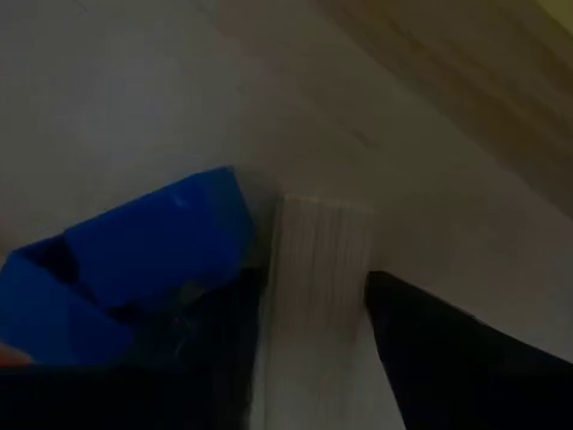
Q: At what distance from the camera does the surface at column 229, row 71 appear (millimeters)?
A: 96 millimetres
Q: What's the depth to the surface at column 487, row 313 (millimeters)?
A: 103 millimetres
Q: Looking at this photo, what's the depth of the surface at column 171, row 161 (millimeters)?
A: 101 millimetres
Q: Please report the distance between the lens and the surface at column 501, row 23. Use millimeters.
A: 90 millimetres
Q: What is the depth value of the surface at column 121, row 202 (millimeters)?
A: 104 millimetres
